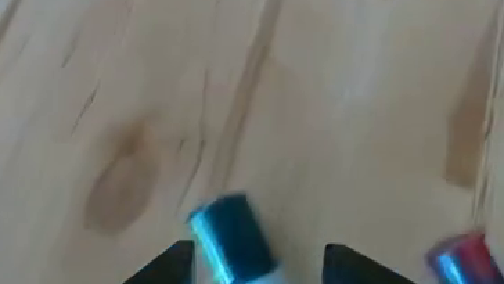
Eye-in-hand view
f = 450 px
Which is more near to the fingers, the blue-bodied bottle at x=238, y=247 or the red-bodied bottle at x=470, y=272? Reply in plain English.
My pick is the blue-bodied bottle.

